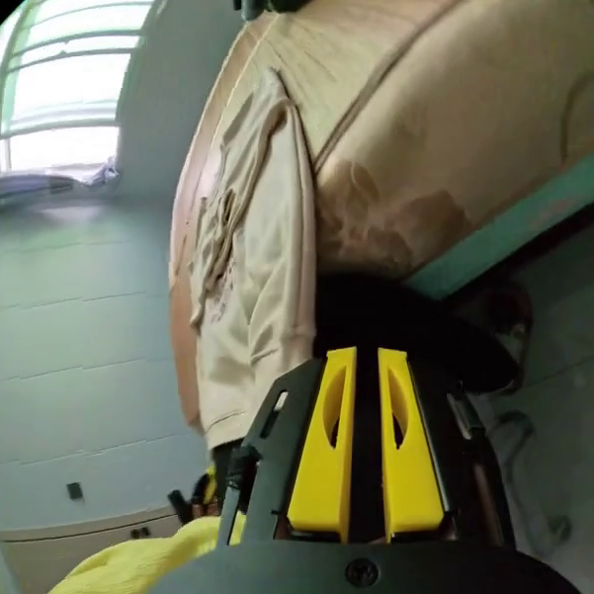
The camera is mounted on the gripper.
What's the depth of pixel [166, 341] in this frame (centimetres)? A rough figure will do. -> Its depth is about 228 centimetres.
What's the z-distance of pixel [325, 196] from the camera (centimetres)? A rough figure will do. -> I'd say 31 centimetres.
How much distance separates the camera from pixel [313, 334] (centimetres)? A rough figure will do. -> Depth: 29 centimetres.
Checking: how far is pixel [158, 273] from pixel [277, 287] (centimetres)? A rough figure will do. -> It's about 252 centimetres.
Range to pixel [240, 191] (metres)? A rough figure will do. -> About 0.59 metres.
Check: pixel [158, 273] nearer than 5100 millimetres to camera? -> yep
